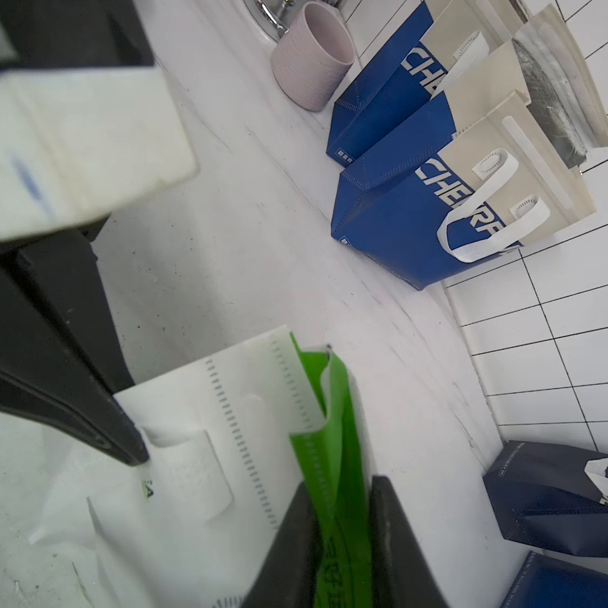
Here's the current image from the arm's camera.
(1) The takeout bag @ (437, 201) length, in cm? Just the number.
Solution: 26.9
(2) Estimate the distance from the camera to the takeout bag @ (437, 201). [cm] Just the number.
Solution: 40.0
